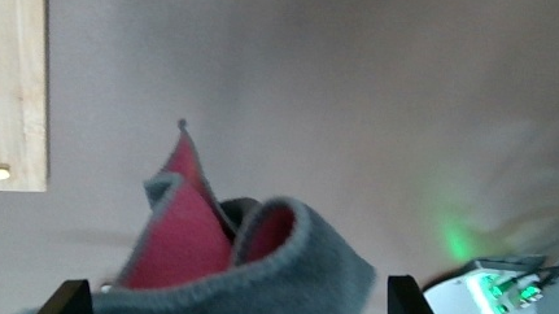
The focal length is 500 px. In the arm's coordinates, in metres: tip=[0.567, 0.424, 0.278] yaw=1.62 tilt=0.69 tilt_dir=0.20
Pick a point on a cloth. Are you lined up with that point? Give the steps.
Cloth: at (234, 306)
Going straight down, the gripper lands at: (242, 281)
Offset right in the image ~ -0.003 m
Offset up in the image ~ -0.006 m
Image right, in the arm's axes = (cos(yaw), sin(yaw)) = (cos(1.62), sin(1.62)) = (-0.049, 0.999)
Image up, in the arm's axes = (-sin(yaw), cos(yaw)) = (-0.999, -0.049)
Move = offset right * image right + offset up * image up = -0.003 * (-0.049, 0.999) + (-0.006) * (-0.999, -0.049) = (0.006, -0.003) m
Target = tip + move = (0.567, 0.424) + (0.006, -0.003) = (0.573, 0.421) m
Length of the move = sqrt(0.006**2 + (-0.003)**2) = 0.007 m
Lined up (within 0.02 m)? 0.007 < 0.02, so yes
